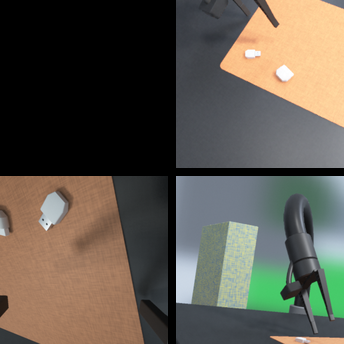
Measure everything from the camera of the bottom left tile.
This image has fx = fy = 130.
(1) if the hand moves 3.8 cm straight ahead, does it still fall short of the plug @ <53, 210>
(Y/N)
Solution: N.
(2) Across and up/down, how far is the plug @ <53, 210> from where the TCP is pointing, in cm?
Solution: Left by 2 cm and up by 7 cm.
